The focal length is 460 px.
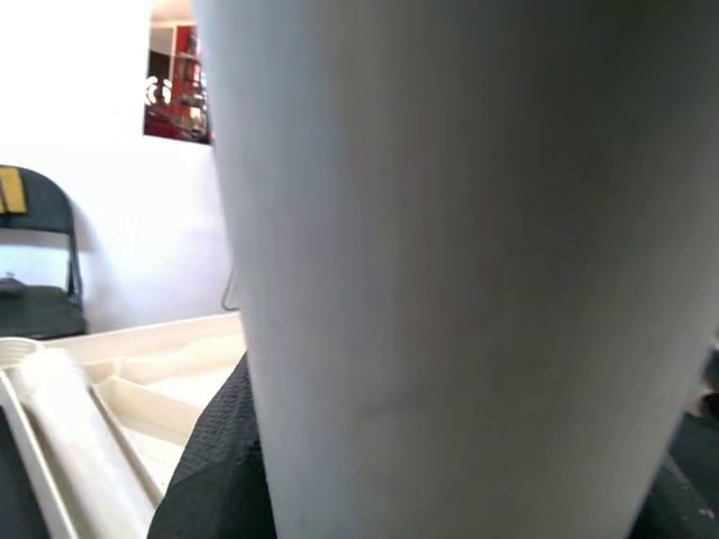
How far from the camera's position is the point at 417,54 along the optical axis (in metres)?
0.041

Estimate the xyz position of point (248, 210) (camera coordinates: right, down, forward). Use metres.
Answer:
(-0.013, -0.006, 0.053)

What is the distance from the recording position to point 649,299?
50 millimetres

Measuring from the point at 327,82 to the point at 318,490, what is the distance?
0.051m

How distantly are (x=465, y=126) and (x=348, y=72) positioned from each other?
0.012 m

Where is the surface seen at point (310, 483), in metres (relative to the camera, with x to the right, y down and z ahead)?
(-0.007, 0.030, 0.062)

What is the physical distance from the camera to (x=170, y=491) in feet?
0.201

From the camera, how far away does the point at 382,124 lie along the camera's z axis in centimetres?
4.3

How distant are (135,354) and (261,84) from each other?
44.1 cm

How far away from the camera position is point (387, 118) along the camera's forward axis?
0.140ft

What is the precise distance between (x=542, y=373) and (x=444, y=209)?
0.022m

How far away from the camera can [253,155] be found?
50 mm

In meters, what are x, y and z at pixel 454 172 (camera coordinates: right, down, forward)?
(0.009, -0.009, 0.044)

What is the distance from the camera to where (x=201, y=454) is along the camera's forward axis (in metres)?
0.065

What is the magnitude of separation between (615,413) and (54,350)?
1.481 feet

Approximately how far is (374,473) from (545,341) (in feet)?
0.088

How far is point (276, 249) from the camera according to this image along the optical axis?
5.2cm

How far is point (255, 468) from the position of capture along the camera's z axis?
6.5 centimetres
